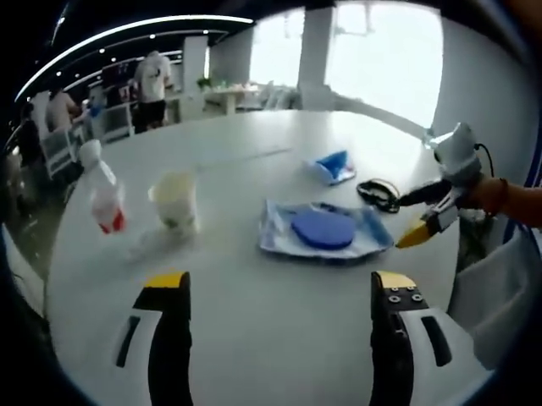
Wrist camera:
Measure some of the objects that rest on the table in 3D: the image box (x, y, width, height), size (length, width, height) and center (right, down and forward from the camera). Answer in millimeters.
blue crumpled wrapper: [259, 200, 135, 60], [209, 106, 21], [89, 43, 267] mm

